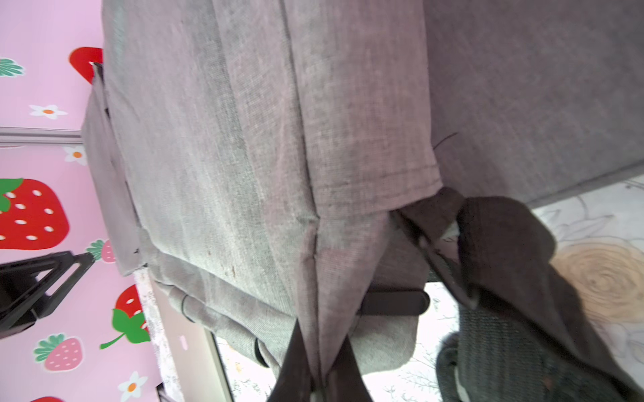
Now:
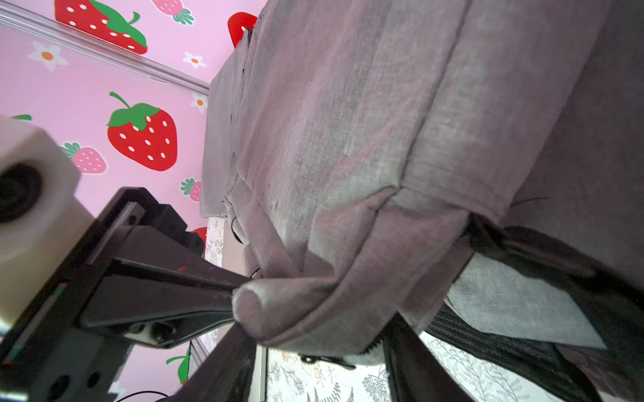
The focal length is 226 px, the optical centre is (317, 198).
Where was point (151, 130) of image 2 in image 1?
[20, 206]
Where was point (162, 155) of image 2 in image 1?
[48, 229]
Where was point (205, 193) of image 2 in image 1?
[117, 250]
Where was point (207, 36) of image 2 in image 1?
[50, 81]
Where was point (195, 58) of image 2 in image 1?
[47, 108]
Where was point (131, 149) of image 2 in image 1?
[1, 237]
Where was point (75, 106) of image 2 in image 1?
out of view
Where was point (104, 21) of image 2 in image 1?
out of view
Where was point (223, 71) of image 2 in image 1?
[89, 115]
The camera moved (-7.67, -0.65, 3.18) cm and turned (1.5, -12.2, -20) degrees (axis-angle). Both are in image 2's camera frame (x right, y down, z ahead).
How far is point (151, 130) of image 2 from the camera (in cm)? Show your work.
Match in image 1: (20, 206)
Lens distortion: small
With the camera's turn undone = (20, 206) rotated by (-1.5, 12.2, 20) degrees = (134, 136)
Parallax in x = 134 - 151 = -17 px
Pixels from centre = 134 - 317 = -183 px
Depth = (focal length * move right - pixels from centre * move ahead) / parallax = (226 * (-7.67) - (-183) * 3.18) / (-17) = (-1733.42 - (-581.94)) / (-17) = -1151.48 / (-17) = 67.7 cm
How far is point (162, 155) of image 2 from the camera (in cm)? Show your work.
Match in image 1: (48, 229)
Lens distortion: small
With the camera's turn undone = (48, 229) rotated by (-1.5, 12.2, 20) degrees = (145, 159)
Parallax in x = 145 - 162 = -17 px
Pixels from centre = 145 - 317 = -172 px
Depth = (focal length * move right - pixels from centre * move ahead) / parallax = (226 * (-7.67) - (-172) * 3.18) / (-17) = (-1733.42 - (-546.96)) / (-17) = -1186.46 / (-17) = 69.8 cm
